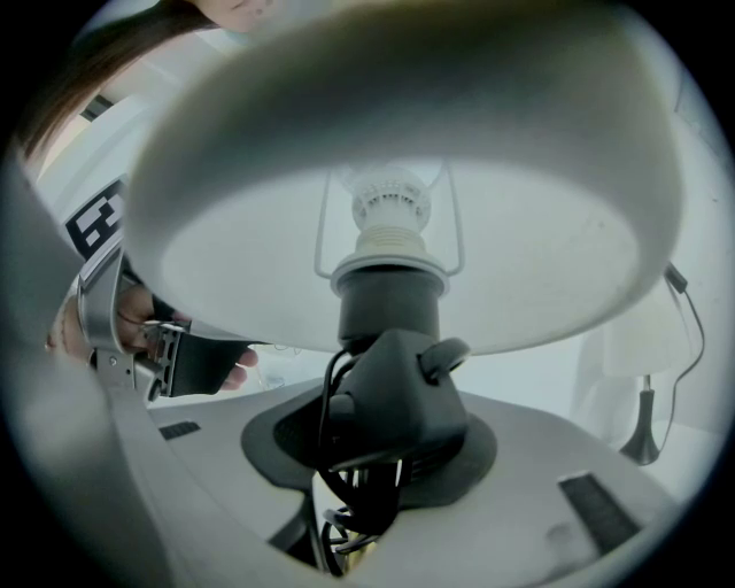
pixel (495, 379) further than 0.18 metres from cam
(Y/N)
Y
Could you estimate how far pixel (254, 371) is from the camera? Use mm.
531
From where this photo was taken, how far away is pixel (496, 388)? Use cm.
31.9
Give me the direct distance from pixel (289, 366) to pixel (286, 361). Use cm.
2.9
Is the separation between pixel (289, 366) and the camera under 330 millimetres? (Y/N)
N
